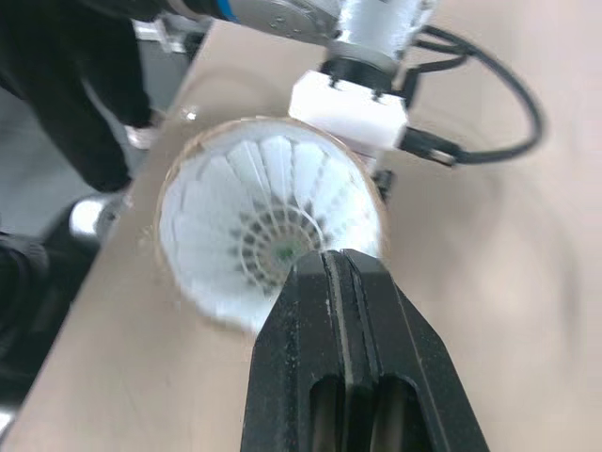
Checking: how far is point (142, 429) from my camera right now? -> 0.21 m
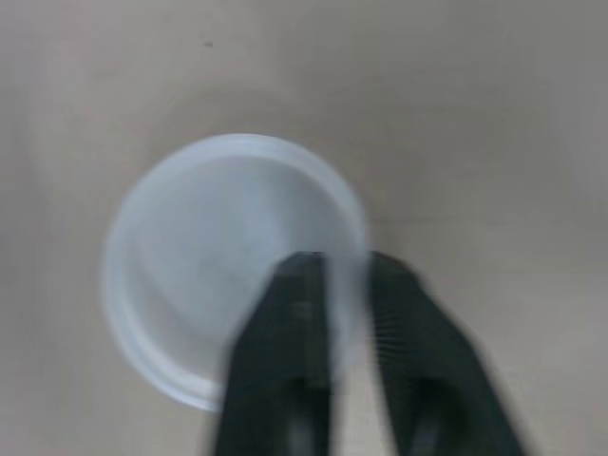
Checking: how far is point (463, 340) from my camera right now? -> 0.07 m
